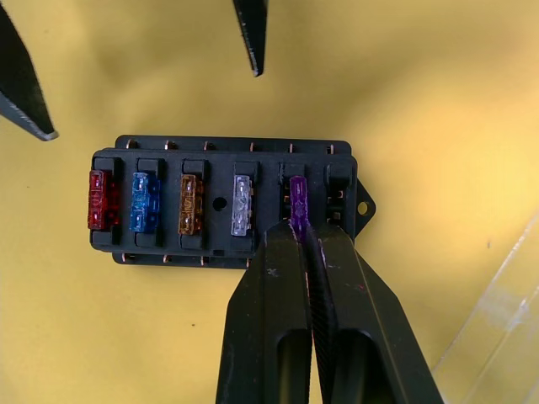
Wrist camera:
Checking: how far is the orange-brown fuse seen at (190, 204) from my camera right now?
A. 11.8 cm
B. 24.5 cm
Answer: A. 11.8 cm
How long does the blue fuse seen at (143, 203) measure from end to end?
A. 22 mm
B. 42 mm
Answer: A. 22 mm
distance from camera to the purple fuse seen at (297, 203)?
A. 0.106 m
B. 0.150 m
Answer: A. 0.106 m
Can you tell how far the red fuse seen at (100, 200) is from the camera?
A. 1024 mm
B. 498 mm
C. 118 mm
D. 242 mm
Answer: C. 118 mm
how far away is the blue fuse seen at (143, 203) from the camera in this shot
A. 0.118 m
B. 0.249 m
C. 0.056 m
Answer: A. 0.118 m
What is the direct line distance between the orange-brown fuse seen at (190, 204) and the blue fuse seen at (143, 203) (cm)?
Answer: 1.7 cm
